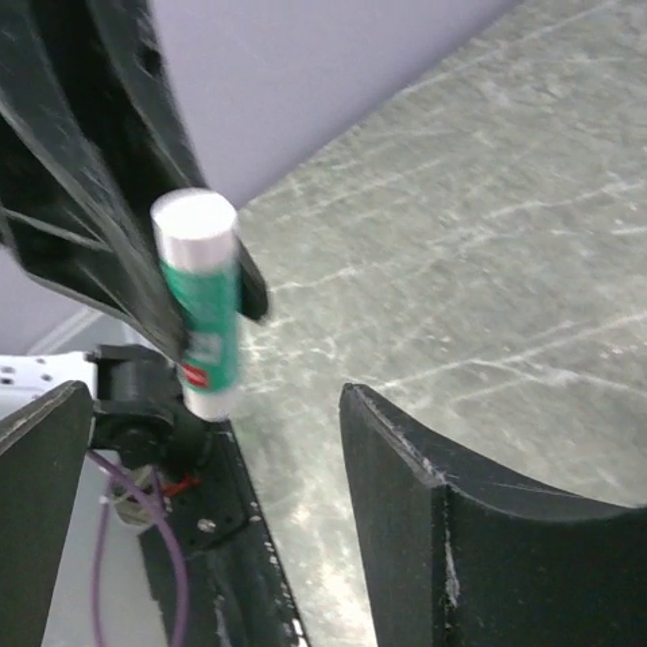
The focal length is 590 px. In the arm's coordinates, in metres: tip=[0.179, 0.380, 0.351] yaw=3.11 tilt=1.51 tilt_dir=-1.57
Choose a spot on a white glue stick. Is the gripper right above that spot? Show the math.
White glue stick: pixel (193, 212)
Spot straight below the gripper: (501, 609)
Error right in the image ≈ 0.010 m, ignoring height (the point only appears left of the landing spot because of the viewpoint)
Error up in the image ≈ 0.037 m
Image right, in the arm's axes = (cos(yaw), sin(yaw)) = (cos(3.11), sin(3.11)) = (-1.000, 0.032)
Image up, in the arm's axes = (-sin(yaw), cos(yaw)) = (-0.032, -1.000)
Move = error right × image right + error up × image up = 0.010 × (-1.000, 0.032) + 0.037 × (-0.032, -1.000) = (-0.011, -0.037) m
New position = tip + move = (0.179, 0.380) + (-0.011, -0.037) = (0.168, 0.343) m
Distance to move = √((-0.011)² + (-0.037)²) = 0.039 m
Lined up (within 0.02 m)? 0.039 ≥ 0.02, so no
